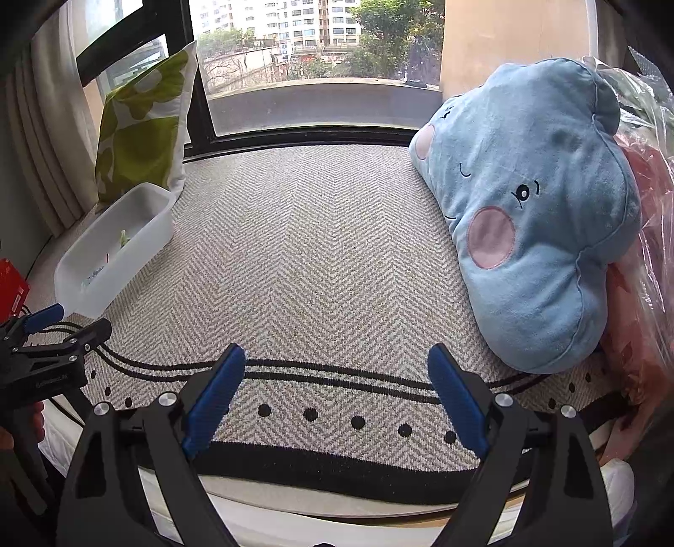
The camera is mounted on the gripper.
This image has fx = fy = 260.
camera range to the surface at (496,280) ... 0.23 m
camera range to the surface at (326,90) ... 0.52 m
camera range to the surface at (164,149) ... 0.41 m
